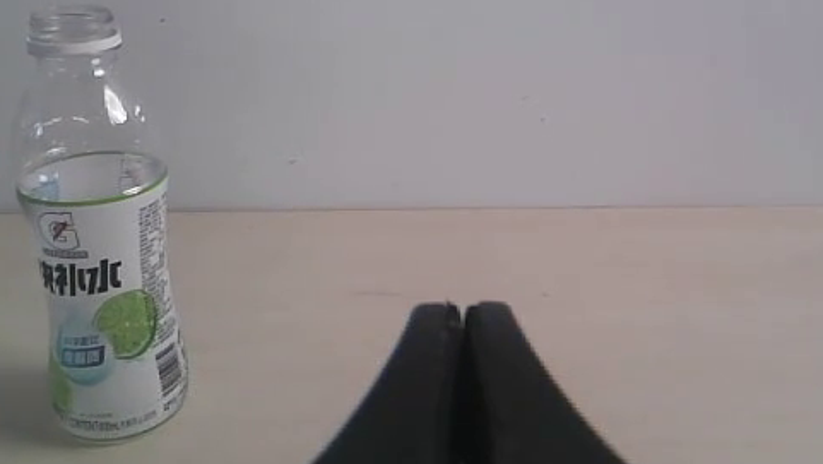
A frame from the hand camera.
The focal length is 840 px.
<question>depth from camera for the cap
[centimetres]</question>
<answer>About 39.2 centimeters.</answer>
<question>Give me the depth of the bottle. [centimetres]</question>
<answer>About 40.1 centimeters.</answer>
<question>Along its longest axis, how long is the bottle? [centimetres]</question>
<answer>About 22.5 centimeters.</answer>
